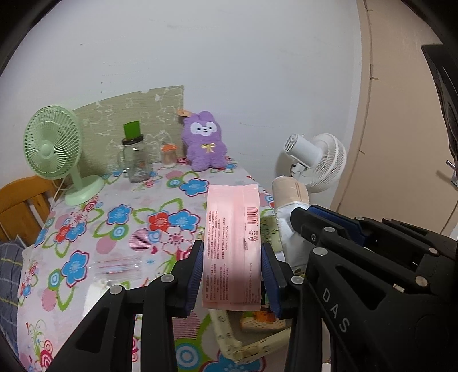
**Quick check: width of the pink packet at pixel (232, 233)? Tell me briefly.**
To grasp the pink packet at pixel (232, 233), the gripper must open about 3.7 centimeters.

